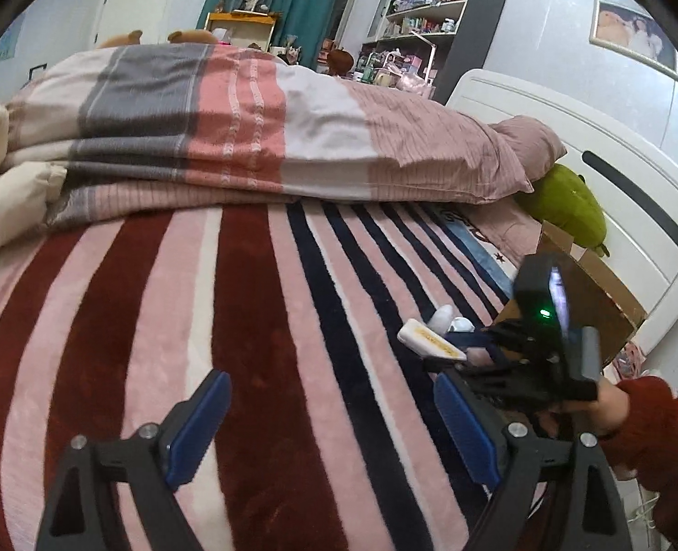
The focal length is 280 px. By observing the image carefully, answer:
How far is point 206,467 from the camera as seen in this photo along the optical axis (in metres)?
0.14

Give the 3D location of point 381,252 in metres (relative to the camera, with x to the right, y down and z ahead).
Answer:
(0.068, -0.038, 0.445)

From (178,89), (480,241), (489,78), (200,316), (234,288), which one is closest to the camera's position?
(200,316)

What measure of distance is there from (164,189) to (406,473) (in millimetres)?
459

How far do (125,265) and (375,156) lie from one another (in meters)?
0.43

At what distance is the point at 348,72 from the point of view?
6.119ft

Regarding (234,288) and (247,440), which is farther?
(234,288)

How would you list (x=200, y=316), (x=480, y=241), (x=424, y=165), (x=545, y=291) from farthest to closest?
(x=480, y=241)
(x=424, y=165)
(x=200, y=316)
(x=545, y=291)

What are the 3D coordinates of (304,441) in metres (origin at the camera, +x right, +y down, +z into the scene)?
(-0.025, 0.124, 0.183)

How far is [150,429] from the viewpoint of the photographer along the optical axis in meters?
0.06

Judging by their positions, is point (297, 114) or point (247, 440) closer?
point (247, 440)

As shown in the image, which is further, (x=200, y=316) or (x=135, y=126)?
(x=135, y=126)

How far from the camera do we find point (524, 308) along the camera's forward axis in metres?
0.17

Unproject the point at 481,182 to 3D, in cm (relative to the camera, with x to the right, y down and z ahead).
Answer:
(34.2, -22.9, 59.1)

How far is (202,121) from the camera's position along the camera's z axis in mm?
352

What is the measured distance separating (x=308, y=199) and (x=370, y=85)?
1.259 ft

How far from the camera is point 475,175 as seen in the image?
0.58 metres

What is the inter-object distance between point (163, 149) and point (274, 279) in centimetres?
26.4

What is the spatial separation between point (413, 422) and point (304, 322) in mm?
145

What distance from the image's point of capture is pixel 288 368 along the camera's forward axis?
0.23 metres

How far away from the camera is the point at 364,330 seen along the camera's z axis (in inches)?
11.68

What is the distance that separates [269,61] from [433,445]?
0.73 meters

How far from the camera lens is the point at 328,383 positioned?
0.764 feet
